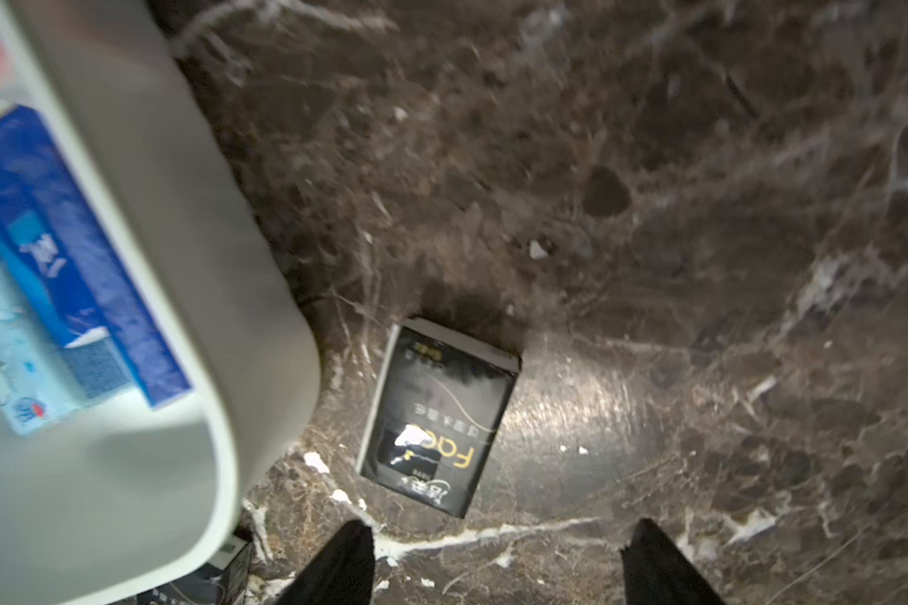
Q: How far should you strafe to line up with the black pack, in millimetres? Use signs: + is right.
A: -21
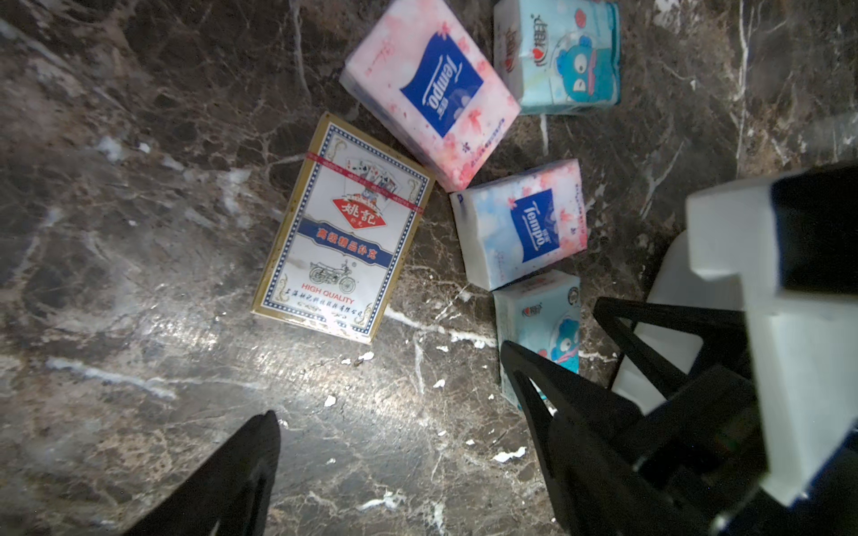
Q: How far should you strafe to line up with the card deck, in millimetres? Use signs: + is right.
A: -36
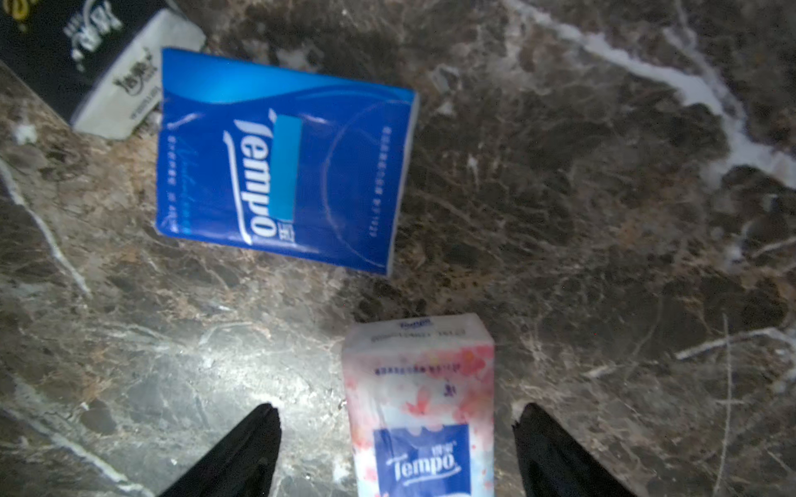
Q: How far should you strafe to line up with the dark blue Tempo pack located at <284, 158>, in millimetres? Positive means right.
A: -33
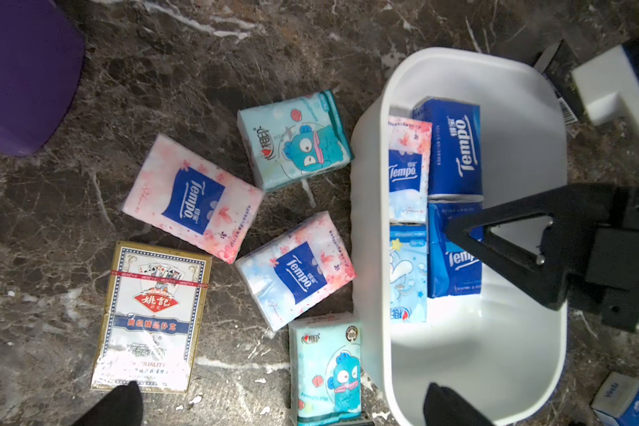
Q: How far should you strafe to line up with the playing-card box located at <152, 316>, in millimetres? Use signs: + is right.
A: -88
